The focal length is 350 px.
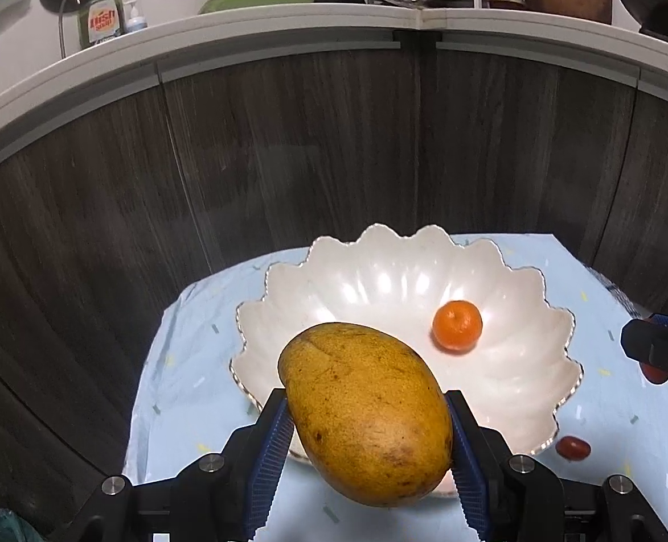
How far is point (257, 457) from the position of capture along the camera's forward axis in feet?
0.246

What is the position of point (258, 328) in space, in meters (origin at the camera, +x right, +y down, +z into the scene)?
(-0.065, 0.048, 0.293)

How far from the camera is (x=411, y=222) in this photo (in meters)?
0.744

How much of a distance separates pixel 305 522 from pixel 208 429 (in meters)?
0.117

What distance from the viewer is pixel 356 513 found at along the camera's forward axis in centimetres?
20.4

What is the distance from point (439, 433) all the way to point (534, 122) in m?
0.513

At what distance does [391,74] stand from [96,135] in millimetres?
462

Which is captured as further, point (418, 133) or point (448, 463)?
point (418, 133)

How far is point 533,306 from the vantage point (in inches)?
11.22

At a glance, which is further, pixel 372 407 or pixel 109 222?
pixel 109 222

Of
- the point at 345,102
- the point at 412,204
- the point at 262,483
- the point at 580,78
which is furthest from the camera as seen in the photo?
the point at 412,204

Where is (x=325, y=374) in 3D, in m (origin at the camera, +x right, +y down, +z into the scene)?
(-0.003, 0.030, 0.099)

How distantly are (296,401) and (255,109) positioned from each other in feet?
1.425

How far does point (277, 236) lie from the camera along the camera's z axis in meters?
0.551

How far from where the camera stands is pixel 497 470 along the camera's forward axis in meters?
0.064

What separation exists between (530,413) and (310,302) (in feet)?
0.740

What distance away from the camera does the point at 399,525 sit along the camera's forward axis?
192 millimetres

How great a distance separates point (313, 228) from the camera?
589 millimetres

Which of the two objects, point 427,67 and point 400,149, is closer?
point 427,67

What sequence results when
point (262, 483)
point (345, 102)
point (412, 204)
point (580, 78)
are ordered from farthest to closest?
point (412, 204), point (345, 102), point (580, 78), point (262, 483)

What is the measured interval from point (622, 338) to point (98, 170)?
1.632 ft

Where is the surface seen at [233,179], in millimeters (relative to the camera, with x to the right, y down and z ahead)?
(-140, -129, 465)

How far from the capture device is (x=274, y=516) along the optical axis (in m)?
0.205
